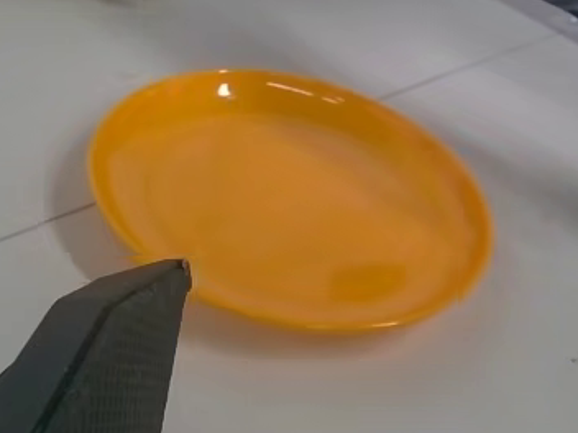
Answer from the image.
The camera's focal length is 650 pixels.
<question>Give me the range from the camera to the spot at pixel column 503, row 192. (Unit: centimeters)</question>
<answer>I'd estimate 40.2 centimeters.</answer>
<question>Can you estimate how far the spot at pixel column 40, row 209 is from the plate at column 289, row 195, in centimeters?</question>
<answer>Just about 11.9 centimeters.</answer>
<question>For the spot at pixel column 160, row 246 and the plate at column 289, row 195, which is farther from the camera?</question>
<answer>That's the plate at column 289, row 195.</answer>
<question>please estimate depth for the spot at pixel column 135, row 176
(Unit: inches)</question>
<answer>About 12.5 inches.</answer>
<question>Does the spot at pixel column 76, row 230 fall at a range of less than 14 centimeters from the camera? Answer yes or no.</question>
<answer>No</answer>
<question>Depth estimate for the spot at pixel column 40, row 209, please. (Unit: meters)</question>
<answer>0.300 meters.</answer>
